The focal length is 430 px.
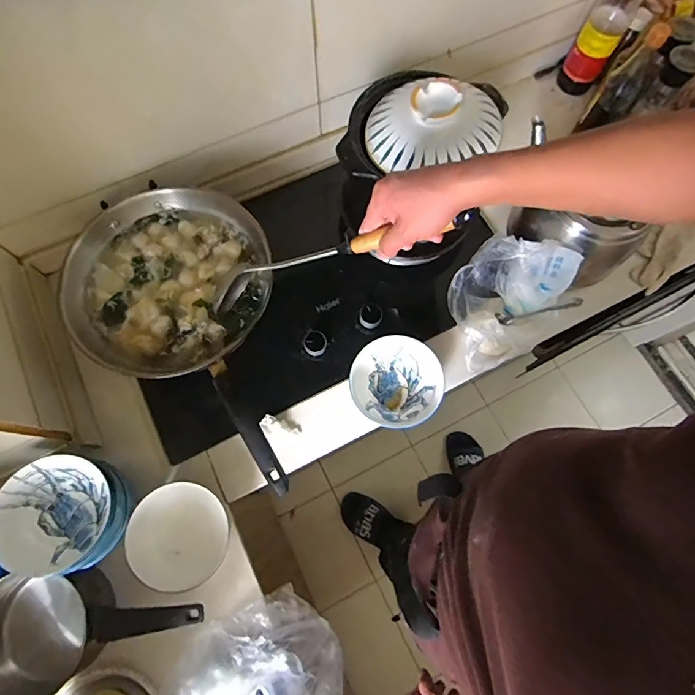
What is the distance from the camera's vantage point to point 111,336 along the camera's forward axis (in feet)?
2.17

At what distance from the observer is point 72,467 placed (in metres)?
0.64

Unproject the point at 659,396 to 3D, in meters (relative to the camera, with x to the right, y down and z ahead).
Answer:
(1.211, 0.189, 1.667)

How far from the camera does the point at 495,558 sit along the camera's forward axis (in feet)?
1.10

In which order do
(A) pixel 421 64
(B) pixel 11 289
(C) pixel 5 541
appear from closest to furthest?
(C) pixel 5 541, (B) pixel 11 289, (A) pixel 421 64

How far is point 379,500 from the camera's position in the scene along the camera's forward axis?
1497 mm

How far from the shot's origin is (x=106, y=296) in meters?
0.68

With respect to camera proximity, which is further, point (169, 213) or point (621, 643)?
point (169, 213)

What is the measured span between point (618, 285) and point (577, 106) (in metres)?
0.46

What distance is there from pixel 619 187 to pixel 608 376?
157.8 cm

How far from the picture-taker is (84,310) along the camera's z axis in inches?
26.50

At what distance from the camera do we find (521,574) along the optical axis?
0.975ft

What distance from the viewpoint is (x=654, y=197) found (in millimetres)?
361

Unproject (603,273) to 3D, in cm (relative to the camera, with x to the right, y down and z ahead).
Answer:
(46.0, -13.3, 77.1)

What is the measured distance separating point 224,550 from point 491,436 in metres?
1.15

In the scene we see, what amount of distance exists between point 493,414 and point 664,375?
0.72 metres

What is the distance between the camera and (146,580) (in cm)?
60.9

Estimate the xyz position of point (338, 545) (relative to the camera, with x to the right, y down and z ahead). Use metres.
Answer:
(-0.030, 0.673, 1.456)

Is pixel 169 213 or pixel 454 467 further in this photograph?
pixel 454 467

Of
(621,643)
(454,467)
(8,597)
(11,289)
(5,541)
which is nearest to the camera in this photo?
(621,643)

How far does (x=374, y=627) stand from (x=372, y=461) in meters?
0.52

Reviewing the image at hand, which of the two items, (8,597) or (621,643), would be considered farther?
(8,597)

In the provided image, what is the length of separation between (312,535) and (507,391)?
0.88 metres
